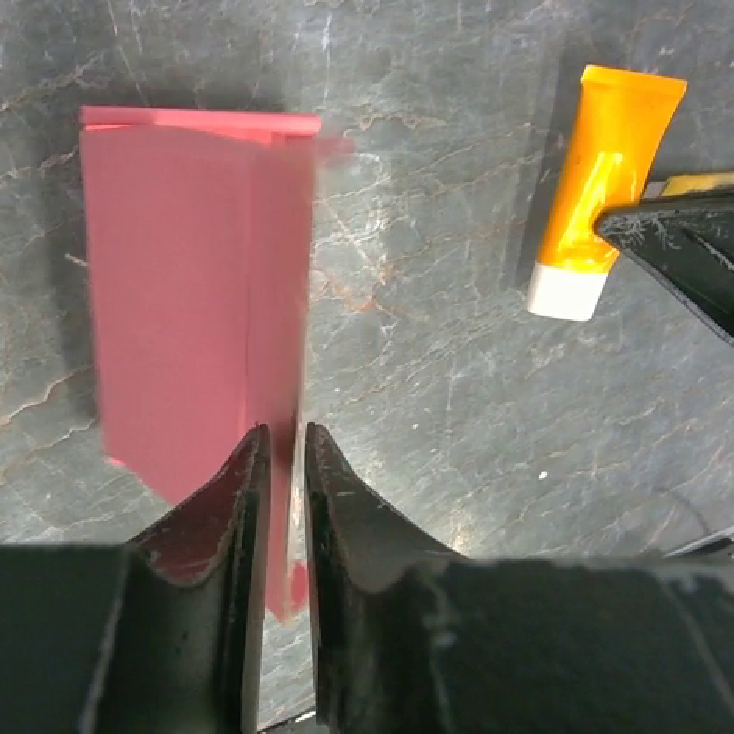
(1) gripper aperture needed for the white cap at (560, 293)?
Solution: 3.6 cm.
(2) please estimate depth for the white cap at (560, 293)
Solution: 31.4 cm.
